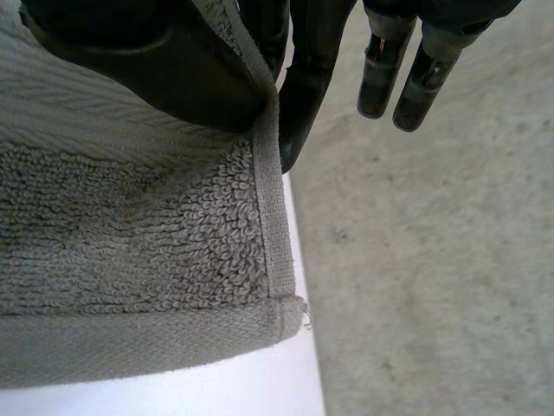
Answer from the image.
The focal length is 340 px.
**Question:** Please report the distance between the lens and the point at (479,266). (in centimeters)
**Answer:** 47.1 centimeters

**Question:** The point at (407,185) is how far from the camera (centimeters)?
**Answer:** 52.8 centimeters

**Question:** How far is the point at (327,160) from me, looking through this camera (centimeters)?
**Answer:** 59.0 centimeters

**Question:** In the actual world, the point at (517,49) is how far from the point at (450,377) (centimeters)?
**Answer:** 47.6 centimeters

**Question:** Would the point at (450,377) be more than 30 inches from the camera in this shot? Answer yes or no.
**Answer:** no

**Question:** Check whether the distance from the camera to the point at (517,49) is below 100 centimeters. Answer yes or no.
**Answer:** yes

